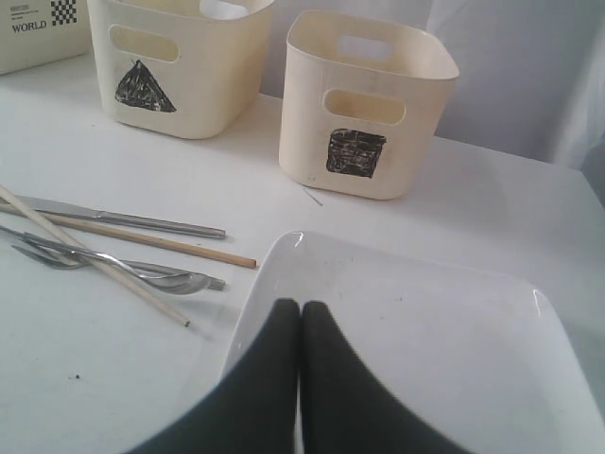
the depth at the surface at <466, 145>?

27.8 inches

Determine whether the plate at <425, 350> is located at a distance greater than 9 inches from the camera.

Yep

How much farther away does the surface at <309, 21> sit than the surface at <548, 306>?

9.0 inches

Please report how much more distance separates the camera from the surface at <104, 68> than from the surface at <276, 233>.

3.1 inches

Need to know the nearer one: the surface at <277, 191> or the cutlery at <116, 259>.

The cutlery at <116, 259>

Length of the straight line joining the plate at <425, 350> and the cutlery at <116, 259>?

9.9 inches

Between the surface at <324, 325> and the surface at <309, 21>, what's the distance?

23.5 inches

